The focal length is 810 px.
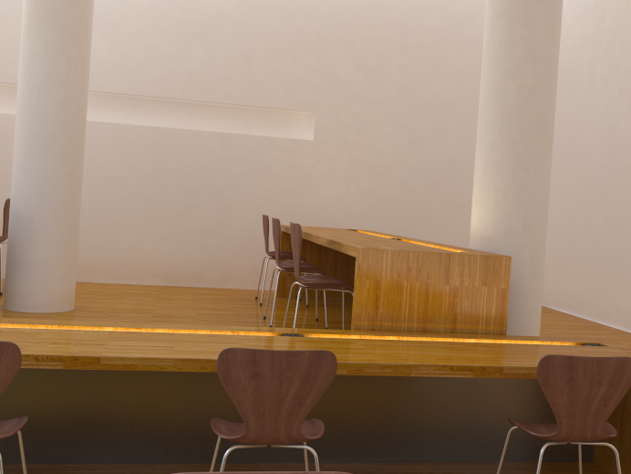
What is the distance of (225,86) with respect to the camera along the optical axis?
722 centimetres

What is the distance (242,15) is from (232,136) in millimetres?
1082

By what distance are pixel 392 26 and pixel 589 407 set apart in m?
5.24

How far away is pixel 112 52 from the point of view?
706cm

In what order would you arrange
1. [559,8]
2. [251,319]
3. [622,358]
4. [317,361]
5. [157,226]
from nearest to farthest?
1. [317,361]
2. [622,358]
3. [559,8]
4. [251,319]
5. [157,226]

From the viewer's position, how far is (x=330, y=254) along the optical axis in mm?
6915

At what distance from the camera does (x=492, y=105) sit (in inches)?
172

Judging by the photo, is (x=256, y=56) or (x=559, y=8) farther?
(x=256, y=56)

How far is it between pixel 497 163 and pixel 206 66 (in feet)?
11.9

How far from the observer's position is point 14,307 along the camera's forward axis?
5247 mm

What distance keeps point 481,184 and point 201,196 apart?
134 inches

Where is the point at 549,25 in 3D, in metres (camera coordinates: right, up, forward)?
(1.27, 1.15, 4.29)

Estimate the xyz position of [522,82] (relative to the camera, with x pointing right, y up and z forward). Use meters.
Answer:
(1.12, 0.83, 4.28)

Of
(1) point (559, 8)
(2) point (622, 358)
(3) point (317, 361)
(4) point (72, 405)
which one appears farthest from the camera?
(1) point (559, 8)

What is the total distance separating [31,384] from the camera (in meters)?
3.50

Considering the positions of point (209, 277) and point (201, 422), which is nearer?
point (201, 422)

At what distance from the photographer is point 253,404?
2.64 m

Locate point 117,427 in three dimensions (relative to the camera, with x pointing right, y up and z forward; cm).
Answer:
(-85, -82, 356)

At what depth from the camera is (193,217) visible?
23.7ft

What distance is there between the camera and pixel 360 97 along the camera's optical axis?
741 centimetres

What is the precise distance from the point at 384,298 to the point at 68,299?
2.50 metres

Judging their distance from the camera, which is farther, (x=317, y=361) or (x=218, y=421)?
(x=218, y=421)

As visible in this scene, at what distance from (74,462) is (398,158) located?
4656 mm
